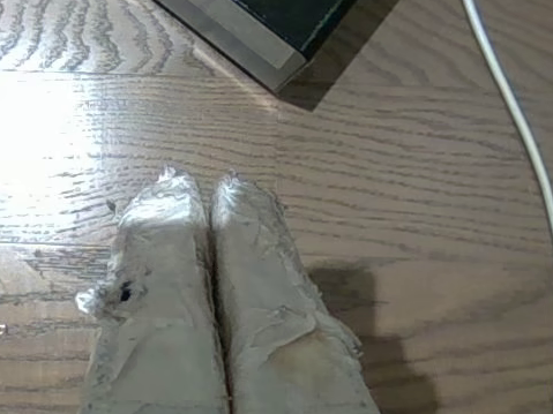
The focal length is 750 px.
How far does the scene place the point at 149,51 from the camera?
56.7cm

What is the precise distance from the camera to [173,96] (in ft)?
1.868

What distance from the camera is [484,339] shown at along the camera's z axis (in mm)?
610

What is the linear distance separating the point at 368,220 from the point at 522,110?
14.4 cm

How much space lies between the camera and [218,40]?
0.541 metres

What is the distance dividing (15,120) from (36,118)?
0.63 inches

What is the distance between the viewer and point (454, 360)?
606 mm

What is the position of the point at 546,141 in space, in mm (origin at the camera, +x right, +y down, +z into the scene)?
(201, -49, 618)

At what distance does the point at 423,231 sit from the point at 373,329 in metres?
0.085

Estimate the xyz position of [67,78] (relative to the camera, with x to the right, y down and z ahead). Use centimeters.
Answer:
(-16.1, -9.8, 55.6)

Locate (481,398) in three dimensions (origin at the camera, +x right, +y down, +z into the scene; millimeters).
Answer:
(156, 151, 611)

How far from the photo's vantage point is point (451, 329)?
605 mm

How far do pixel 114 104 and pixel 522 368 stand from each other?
0.378 metres

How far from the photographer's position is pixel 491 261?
0.610 meters

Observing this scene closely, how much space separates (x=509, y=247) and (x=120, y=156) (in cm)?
30.8

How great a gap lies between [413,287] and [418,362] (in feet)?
0.193

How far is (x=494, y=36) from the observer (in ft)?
2.003

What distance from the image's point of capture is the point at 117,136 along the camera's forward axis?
0.562m
